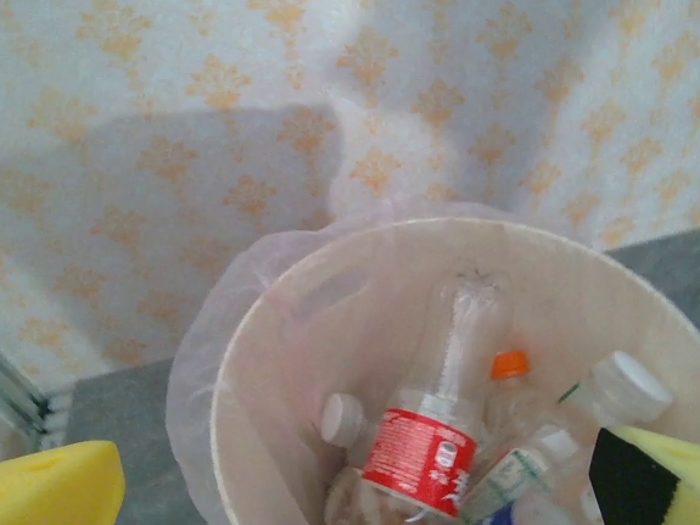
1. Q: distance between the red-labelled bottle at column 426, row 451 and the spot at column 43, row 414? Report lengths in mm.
584 millimeters.
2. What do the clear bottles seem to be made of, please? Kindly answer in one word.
Plastic
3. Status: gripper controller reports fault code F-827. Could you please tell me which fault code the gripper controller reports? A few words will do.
Fault code F-827
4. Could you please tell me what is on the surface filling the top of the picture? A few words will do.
Floral-patterned wallpaper
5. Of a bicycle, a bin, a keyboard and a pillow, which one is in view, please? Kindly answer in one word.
Bin
